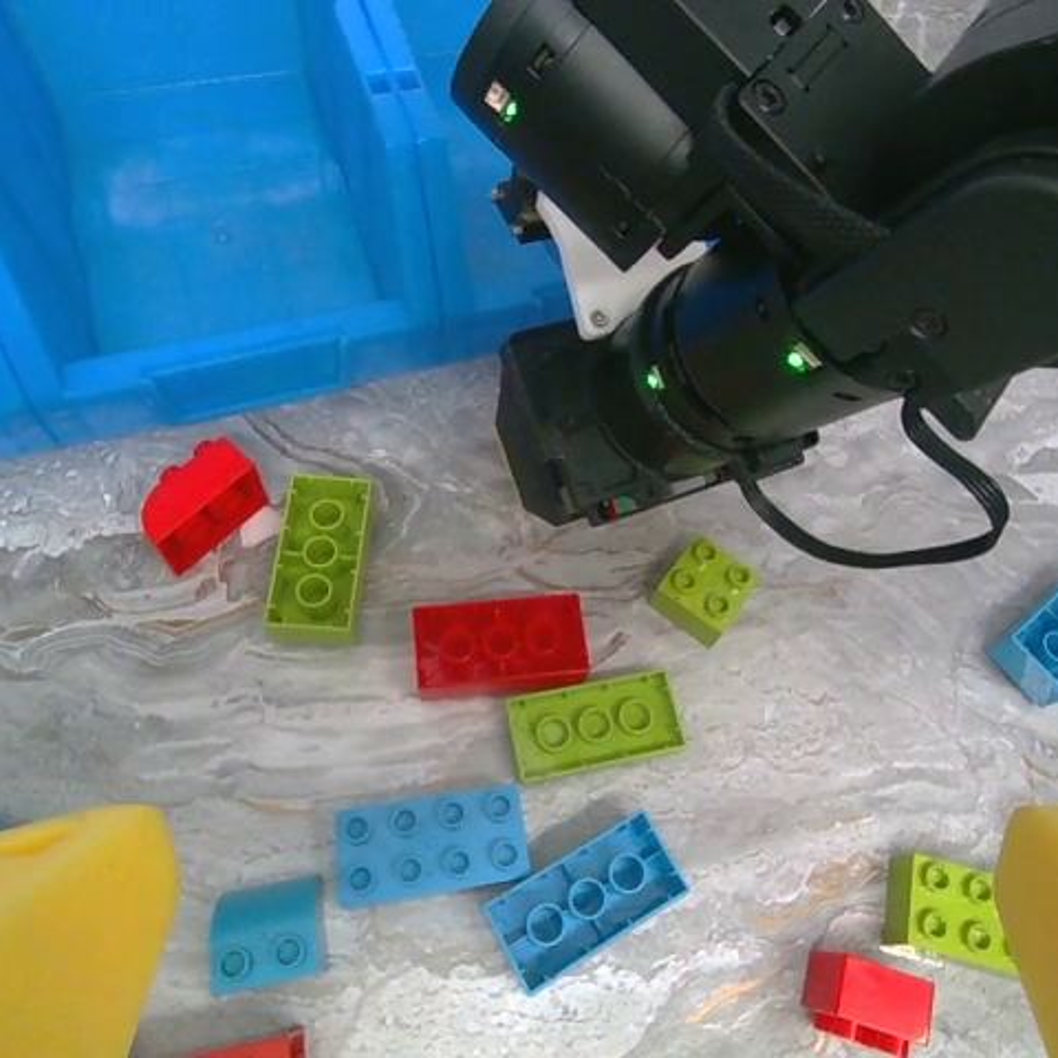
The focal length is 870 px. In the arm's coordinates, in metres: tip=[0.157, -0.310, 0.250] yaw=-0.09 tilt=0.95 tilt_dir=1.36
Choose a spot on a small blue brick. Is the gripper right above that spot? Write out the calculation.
Small blue brick: pixel (585, 902)
Spot straight below the gripper: (474, 946)
Error right in the picture: about 0.036 m
Error up in the picture: about 0.014 m
Picture right, in the arm's axes = (cos(yaw), sin(yaw)) = (cos(-0.09), sin(-0.09)) = (0.996, -0.090)
Picture up, in the arm's axes = (-sin(yaw), cos(yaw)) = (0.090, 0.996)
Move = error right * picture right + error up * picture up = 0.036 * (0.996, -0.090) + 0.014 * (0.090, 0.996) = (0.037, 0.011) m
Goal = tip + move = (0.157, -0.310) + (0.037, 0.011) = (0.194, -0.299) m
Length of the move = sqrt(0.037^2 + 0.011^2) = 0.039 m
Lined up (within 0.02 m)? 0.039 >= 0.02, so no
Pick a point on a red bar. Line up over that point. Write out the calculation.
Red bar: pixel (497, 644)
Spot straight below the gripper: (474, 946)
Error right in the picture: about 0.001 m
Error up in the picture: about 0.102 m
Picture right, in the arm's axes = (cos(yaw), sin(yaw)) = (cos(-0.09), sin(-0.09)) = (0.996, -0.090)
Picture up, in the arm's axes = (-sin(yaw), cos(yaw)) = (0.090, 0.996)
Move = error right * picture right + error up * picture up = 0.001 * (0.996, -0.090) + 0.102 * (0.090, 0.996) = (0.010, 0.102) m
Goal = tip + move = (0.157, -0.310) + (0.010, 0.102) = (0.167, -0.208) m
Length of the move = sqrt(0.010^2 + 0.102^2) = 0.102 m
Lined up to begin with (within 0.02 m)? 0.102 >= 0.02, so no
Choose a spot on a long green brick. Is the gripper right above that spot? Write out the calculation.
Long green brick: pixel (613, 721)
Spot straight below the gripper: (474, 946)
Error right in the picture: about 0.046 m
Error up in the picture: about 0.077 m
Picture right, in the arm's axes = (cos(yaw), sin(yaw)) = (cos(-0.09), sin(-0.09)) = (0.996, -0.090)
Picture up, in the arm's axes = (-sin(yaw), cos(yaw)) = (0.090, 0.996)
Move = error right * picture right + error up * picture up = 0.046 * (0.996, -0.090) + 0.077 * (0.090, 0.996) = (0.053, 0.073) m
Goal = tip + move = (0.157, -0.310) + (0.053, 0.073) = (0.210, -0.237) m
Length of the move = sqrt(0.053^2 + 0.073^2) = 0.090 m
Lined up (within 0.02 m)? 0.090 >= 0.02, so no
